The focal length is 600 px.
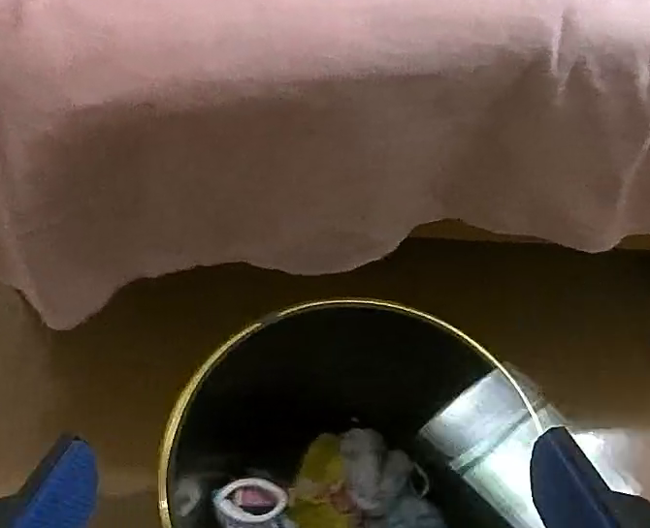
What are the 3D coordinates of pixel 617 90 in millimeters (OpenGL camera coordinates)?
(201, 120, -362)

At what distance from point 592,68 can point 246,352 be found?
0.299 meters

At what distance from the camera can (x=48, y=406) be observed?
58.3cm

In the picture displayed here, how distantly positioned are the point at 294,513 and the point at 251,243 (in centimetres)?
25.2

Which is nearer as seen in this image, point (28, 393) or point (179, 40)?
point (179, 40)

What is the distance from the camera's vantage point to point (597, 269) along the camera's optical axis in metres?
0.806

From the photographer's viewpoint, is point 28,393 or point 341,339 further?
point 28,393

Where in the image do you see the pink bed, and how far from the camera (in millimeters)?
(354, 37), 318 millimeters

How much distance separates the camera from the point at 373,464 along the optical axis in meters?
0.510

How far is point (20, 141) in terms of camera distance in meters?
0.318

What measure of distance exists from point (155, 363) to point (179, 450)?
0.297 metres

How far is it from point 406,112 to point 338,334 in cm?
17.4

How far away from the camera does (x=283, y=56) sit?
314 millimetres

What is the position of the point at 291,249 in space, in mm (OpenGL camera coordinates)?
(-24, 11, -434)

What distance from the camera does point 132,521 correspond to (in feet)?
1.738

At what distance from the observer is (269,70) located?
31.5 cm

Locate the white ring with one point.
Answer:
[248, 498]

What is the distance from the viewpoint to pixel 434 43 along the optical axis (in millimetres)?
323

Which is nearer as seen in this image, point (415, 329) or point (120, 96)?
point (120, 96)
